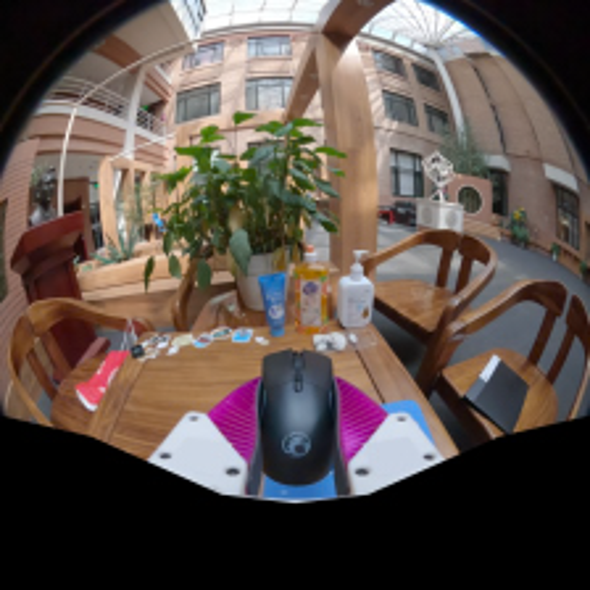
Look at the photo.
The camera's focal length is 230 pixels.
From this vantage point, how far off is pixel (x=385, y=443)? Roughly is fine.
about 3 inches
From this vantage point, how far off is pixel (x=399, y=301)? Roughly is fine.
about 42 inches
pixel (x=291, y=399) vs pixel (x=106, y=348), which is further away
pixel (x=106, y=348)
